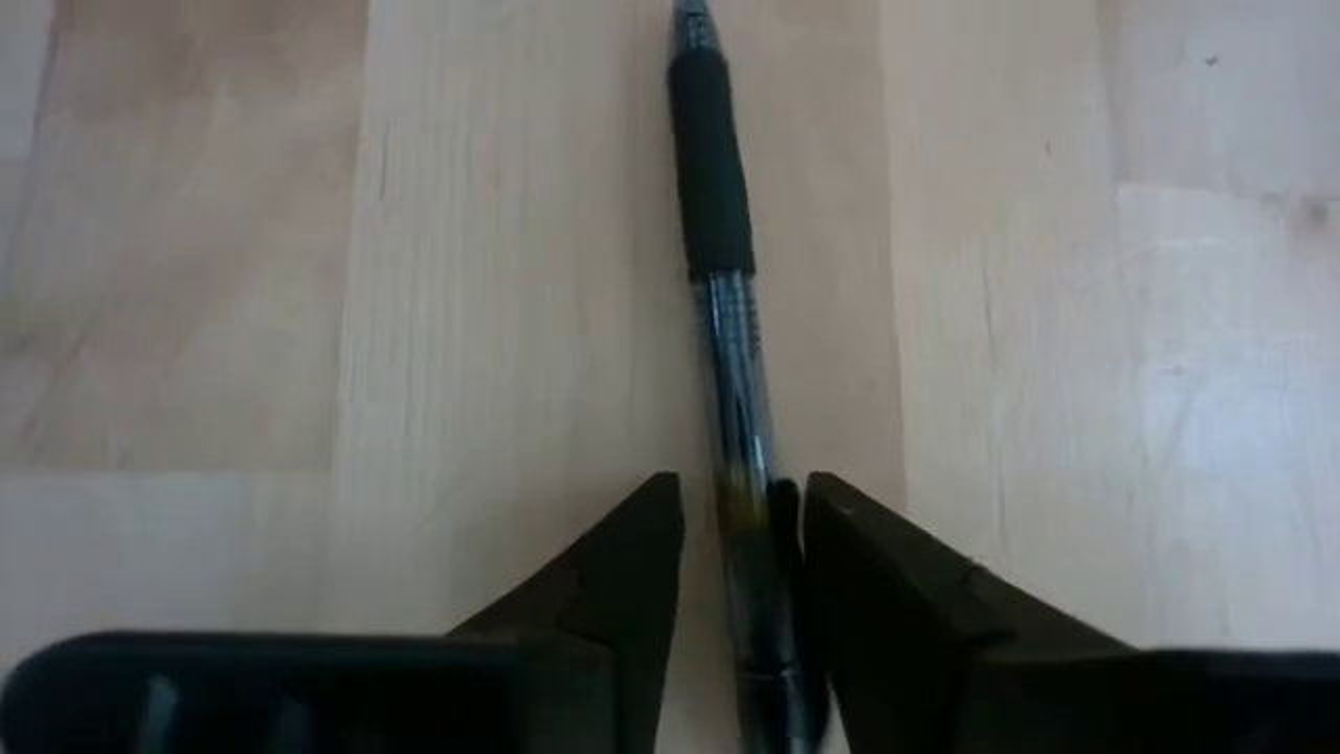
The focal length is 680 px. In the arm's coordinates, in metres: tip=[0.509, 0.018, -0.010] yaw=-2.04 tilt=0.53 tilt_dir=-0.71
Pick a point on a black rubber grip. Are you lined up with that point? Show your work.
Black rubber grip: pixel (715, 195)
Where the gripper would land: (738, 501)
Offset right in the picture ≈ -0.007 m
Offset up in the picture ≈ 0.041 m
Picture right, in the arm's axes = (cos(yaw), sin(yaw)) = (cos(-2.04), sin(-2.04)) = (-0.452, -0.892)
Picture up, in the arm's axes = (-sin(yaw), cos(yaw)) = (0.892, -0.452)
Move = offset right × picture right + offset up × picture up = -0.007 × (-0.452, -0.892) + 0.041 × (0.892, -0.452) = (0.040, -0.012) m
Goal = tip + move = (0.509, 0.018) + (0.040, -0.012) = (0.549, 0.006) m
Distance to move = √(0.040² + (-0.012)²) = 0.042 m
Lined up (within 0.02 m)? 0.042 ≥ 0.02, so no
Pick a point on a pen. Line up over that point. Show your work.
Pen: pixel (775, 690)
Where the gripper would land: (738, 501)
Offset right in the picture ≈ 0.000 m
Offset up in the picture ≈ -0.025 m
Picture right, in the arm's axes = (cos(yaw), sin(yaw)) = (cos(-2.04), sin(-2.04)) = (-0.452, -0.892)
Picture up, in the arm's axes = (-sin(yaw), cos(yaw)) = (0.892, -0.452)
Move = offset right × picture right + offset up × picture up = 0.000 × (-0.452, -0.892) + (-0.025) × (0.892, -0.452) = (-0.022, 0.011) m
Goal = tip + move = (0.509, 0.018) + (-0.022, 0.011) = (0.487, 0.029) m
Distance to move = √((-0.022)² + 0.011²) = 0.025 m
Lined up before the move (within 0.02 m)? 0.025 ≥ 0.02, so no
